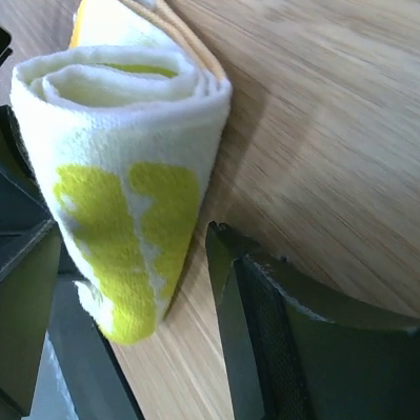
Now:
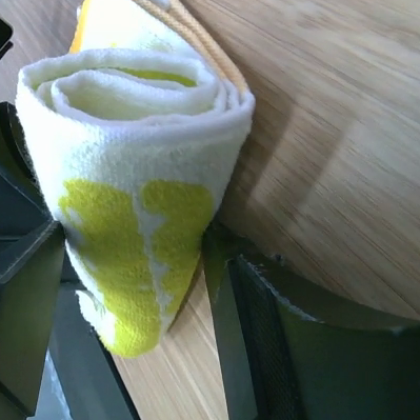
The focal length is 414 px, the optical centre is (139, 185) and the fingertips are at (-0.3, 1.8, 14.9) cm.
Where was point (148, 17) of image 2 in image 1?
[135, 16]
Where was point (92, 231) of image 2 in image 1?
[84, 214]
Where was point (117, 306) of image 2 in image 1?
[113, 291]
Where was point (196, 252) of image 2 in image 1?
[186, 235]
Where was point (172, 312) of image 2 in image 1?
[165, 296]
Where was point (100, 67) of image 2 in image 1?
[88, 63]
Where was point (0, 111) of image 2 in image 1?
[0, 113]
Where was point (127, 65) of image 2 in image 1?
[114, 61]
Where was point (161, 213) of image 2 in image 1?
[149, 194]
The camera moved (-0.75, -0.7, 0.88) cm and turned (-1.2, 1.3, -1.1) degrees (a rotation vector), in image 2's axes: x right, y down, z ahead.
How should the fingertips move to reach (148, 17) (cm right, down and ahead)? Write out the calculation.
Match in image 1: (135, 16)
Lens distortion: small
Corrected for the turn = (135, 16) rotated by (1.2, -1.3, 1.1) degrees = (129, 6)
Shift in x = 129 - 148 = -19 px
Pixels from centre = 129 - 139 = -10 px
Depth = (focal length · move right - pixels from centre · move ahead) / shift = (414 · (-0.75) - (-10) · 0.88) / (-19) = (-310.5 - (-8.8)) / (-19) = -301.7 / (-19) = 15.9 cm
Right of the camera = (x - centre x) · depth / focal length = (148 - 139) · 15.9 / 414 = 0.3 cm
Down from the camera = (y - centre y) · depth / focal length = (17 - 185) · 15.9 / 414 = -6.5 cm
From the fingertips = (right, down, depth) - fingertips = (0.3, -6.5, 15.9) - (-0.3, 1.8, 14.9) = (0.6, -8.3, 1.0) cm
If I closed now, would that point be between the fingertips? no
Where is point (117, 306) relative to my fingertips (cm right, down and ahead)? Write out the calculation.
Match in image 1: (113, 291)
Lens distortion: small
Corrected for the turn = (113, 291) rotated by (1.2, -1.3, 1.1) degrees = (102, 281)
Shift in y = 281 - 306 = -25 px
Pixels from centre = 281 - 185 = 96 px
Depth = (focal length · move down - pixels from centre · move ahead) / shift = (414 · (-0.7) - 96 · 0.88) / (-25) = (-289.8 - 84.48) / (-25) = -374.28 / (-25) = 15.0 cm
Right of the camera = (x - centre x) · depth / focal length = (117 - 139) · 15.0 / 414 = -0.8 cm
Down from the camera = (y - centre y) · depth / focal length = (306 - 185) · 15.0 / 414 = 4.4 cm
From the fingertips = (right, down, depth) - fingertips = (-0.8, 4.4, 15.0) - (-0.3, 1.8, 14.9) = (-0.5, 2.6, 0.1) cm
If I closed now, would that point be between the fingertips? maybe
